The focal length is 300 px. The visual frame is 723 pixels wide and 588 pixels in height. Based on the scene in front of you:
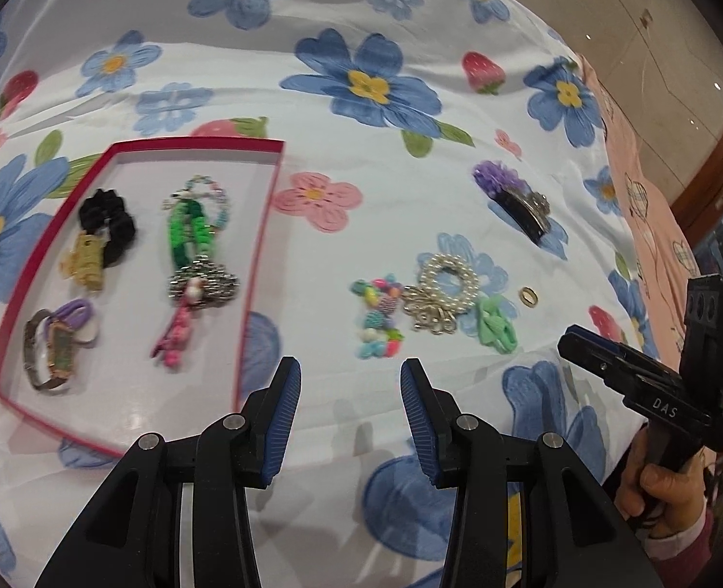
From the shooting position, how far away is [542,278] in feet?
1.013

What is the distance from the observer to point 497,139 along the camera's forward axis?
1.651 ft

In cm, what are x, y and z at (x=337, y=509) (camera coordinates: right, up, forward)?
(-1.1, -10.4, 11.5)

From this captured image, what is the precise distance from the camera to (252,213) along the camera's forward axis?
0.236 metres

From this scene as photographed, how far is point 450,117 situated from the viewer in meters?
0.465

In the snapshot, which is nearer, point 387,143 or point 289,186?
point 289,186

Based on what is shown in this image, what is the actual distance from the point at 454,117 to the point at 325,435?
55.1cm

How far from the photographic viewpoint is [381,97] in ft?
1.378

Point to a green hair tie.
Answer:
(497,328)

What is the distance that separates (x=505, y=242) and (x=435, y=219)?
0.309 ft

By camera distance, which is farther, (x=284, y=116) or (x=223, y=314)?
(x=284, y=116)

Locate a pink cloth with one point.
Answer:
(649,205)

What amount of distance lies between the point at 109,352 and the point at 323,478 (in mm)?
159

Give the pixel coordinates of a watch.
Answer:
(50,354)

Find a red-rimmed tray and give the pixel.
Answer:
(258, 222)

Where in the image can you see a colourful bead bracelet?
[379,318]

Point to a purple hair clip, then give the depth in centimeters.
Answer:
[514, 190], 35.4 centimeters

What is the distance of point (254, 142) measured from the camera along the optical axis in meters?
0.258

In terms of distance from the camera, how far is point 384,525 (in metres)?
0.122

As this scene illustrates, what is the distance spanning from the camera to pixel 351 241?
9.76 inches

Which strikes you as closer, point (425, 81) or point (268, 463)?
point (268, 463)

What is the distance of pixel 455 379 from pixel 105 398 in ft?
0.791

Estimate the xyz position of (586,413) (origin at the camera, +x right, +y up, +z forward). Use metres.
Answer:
(0.223, -0.118, 0.213)
